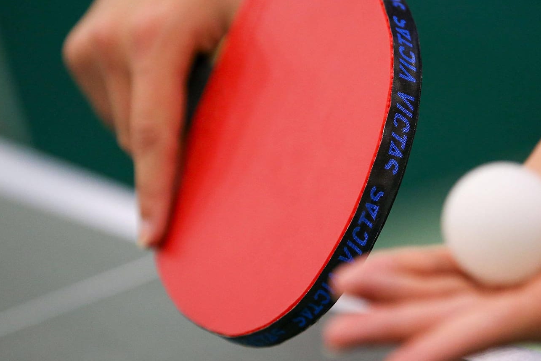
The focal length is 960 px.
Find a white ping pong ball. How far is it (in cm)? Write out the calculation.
Location: (502, 223)
Opposite edges: (477, 167), (527, 277)
Span in the image = sqrt((527 - 477)^2 + (277 - 167)^2) = 121 px
True span: about 4.0 cm
Depth = focal length * true span / span in the image = 960 * 4.0 / 121 = 31.7 cm
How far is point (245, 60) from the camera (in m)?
0.45
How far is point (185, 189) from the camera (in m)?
0.46
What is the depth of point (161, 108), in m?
0.45
